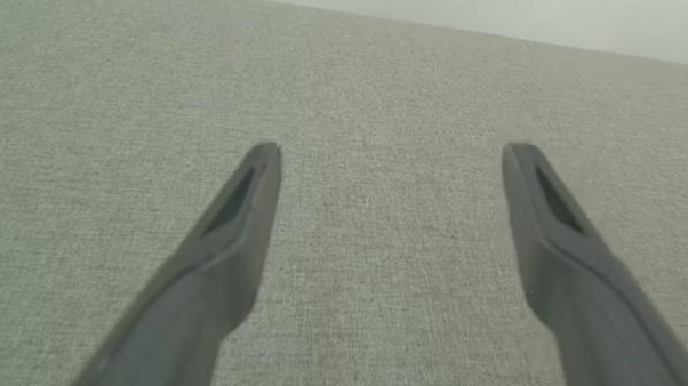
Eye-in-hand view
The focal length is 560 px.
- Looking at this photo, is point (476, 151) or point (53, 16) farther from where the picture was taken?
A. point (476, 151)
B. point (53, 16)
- B. point (53, 16)
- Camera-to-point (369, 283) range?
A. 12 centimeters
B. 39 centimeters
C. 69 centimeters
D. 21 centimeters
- D. 21 centimeters
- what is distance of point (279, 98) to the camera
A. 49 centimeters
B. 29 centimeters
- B. 29 centimeters
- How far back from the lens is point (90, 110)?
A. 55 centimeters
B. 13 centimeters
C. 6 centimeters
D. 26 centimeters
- D. 26 centimeters
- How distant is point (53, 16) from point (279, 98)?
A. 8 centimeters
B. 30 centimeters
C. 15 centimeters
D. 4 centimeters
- C. 15 centimeters
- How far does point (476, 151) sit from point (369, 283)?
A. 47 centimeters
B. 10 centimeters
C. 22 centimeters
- B. 10 centimeters
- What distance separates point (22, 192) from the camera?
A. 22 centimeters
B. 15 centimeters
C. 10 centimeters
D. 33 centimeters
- A. 22 centimeters
